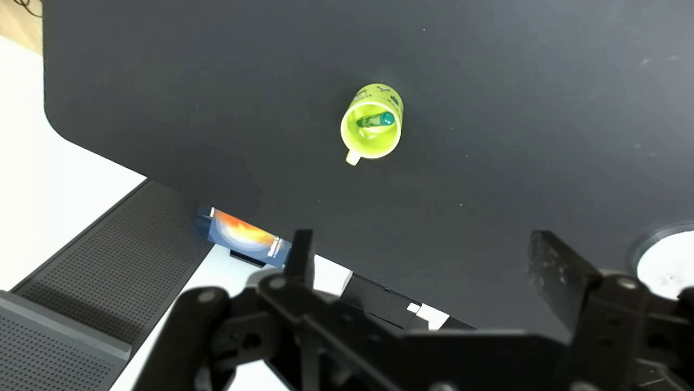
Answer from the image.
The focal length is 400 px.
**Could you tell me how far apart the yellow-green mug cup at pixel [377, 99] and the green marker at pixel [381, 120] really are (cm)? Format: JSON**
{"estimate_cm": 3.2}

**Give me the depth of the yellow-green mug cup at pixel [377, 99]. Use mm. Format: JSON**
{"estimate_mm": 556}

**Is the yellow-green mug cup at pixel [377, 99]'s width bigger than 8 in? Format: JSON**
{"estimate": false}

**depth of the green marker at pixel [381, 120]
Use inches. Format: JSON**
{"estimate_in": 21.5}

